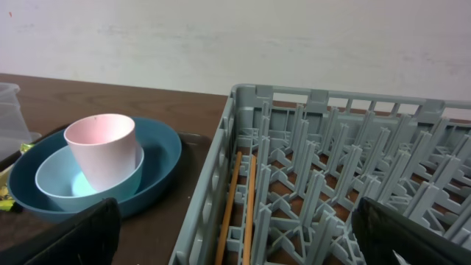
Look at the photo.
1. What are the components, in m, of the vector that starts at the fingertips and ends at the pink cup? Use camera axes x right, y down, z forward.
(-0.173, -0.029, 0.214)
